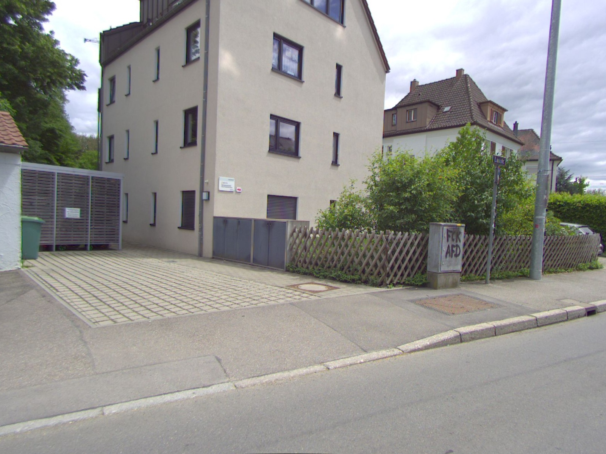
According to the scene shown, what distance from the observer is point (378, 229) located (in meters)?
8.63

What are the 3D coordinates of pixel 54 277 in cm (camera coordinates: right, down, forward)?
(-482, 94, 709)

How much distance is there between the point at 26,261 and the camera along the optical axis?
27.9ft

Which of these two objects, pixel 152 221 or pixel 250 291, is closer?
pixel 250 291

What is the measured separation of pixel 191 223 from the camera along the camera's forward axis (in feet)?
42.1

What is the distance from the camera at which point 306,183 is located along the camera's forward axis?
584 inches

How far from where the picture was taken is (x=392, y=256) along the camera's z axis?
8.02 metres

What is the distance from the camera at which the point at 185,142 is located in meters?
12.9

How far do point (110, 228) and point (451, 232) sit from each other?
10.6m

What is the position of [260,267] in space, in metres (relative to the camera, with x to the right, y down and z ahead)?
(-1.12, 1.00, 9.58)

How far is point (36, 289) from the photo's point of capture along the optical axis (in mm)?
6195

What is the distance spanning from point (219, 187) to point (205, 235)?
154cm

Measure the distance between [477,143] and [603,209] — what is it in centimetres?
1260

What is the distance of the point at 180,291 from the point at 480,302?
211 inches

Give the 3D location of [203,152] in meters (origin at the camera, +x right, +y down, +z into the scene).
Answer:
(-3.26, -2.33, 12.07)

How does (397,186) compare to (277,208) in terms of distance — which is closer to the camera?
(397,186)

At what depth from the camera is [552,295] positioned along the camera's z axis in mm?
7818

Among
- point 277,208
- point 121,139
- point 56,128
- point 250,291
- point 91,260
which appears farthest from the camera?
point 56,128

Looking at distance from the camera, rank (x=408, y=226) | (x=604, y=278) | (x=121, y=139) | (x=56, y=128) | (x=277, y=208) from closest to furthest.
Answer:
(x=408, y=226), (x=604, y=278), (x=277, y=208), (x=121, y=139), (x=56, y=128)

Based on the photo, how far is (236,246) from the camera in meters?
10.8

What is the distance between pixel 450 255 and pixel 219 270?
5.21m

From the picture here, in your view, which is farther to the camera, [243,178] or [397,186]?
[243,178]

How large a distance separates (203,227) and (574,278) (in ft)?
35.3
